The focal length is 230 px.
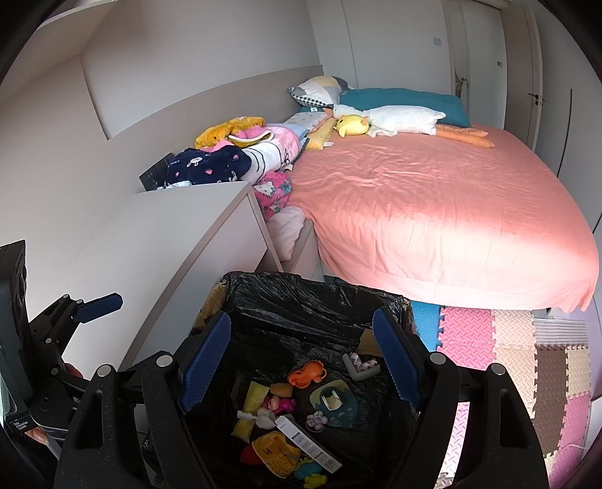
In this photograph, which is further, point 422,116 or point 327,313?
point 422,116

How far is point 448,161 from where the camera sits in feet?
2.970

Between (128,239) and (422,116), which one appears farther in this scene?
(422,116)

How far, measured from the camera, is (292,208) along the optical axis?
0.805 metres

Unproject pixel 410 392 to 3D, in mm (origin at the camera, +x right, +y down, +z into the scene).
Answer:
(38, 49, 65)

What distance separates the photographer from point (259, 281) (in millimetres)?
375

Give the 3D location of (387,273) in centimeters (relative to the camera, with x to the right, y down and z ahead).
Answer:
(33.0, 7.8, 85.4)

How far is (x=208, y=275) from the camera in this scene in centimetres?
36.2

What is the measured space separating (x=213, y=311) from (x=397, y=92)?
1.866m

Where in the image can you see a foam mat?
(500, 346)

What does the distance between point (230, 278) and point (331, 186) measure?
2.083 feet

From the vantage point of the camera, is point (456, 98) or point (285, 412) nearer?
point (285, 412)

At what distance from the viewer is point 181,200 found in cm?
45.0

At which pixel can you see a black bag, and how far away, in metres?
(301, 297), 0.359 metres

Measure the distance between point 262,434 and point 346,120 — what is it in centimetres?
151.7

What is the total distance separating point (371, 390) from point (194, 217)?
468 mm

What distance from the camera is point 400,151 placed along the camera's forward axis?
3.374 ft

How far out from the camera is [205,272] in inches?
13.99

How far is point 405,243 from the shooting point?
29.16 inches
